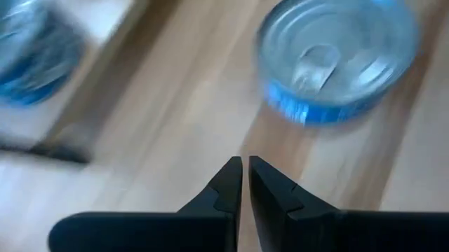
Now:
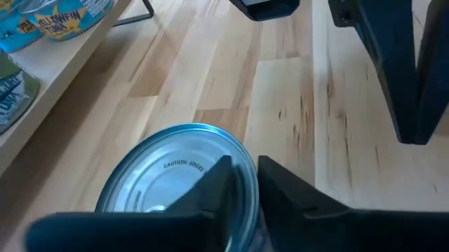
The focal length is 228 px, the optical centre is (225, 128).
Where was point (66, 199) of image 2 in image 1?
[183, 39]
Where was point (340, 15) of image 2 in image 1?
moved
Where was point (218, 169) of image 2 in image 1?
on the gripper
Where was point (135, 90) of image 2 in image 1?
out of view
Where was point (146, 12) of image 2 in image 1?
out of view
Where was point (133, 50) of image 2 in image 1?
out of view
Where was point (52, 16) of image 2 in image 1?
out of view
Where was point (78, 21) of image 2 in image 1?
out of view
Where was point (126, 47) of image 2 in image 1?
out of view
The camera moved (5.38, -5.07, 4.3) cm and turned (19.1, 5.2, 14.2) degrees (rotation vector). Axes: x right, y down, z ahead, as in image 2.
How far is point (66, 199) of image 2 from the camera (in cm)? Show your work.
Same point in image 1: (183, 39)
Lens distortion: small
Corrected for the turn = (183, 39) rotated by (-19.1, -5.2, -14.2) degrees = (154, 132)
Parallax in x = 154 - 66 = 88 px
Pixels from centre = 154 - 225 = -71 px
Depth = (focal length × move right - pixels from centre × move ahead) / parallax = (228 × 5.38 - (-71) × 4.3) / 88 = (1226.64 - (-305.3)) / 88 = 1531.94 / 88 = 17.4 cm
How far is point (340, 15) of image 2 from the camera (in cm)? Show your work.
Same point in image 1: it moved, so can't triangulate
Depth ≈ 11.9 cm
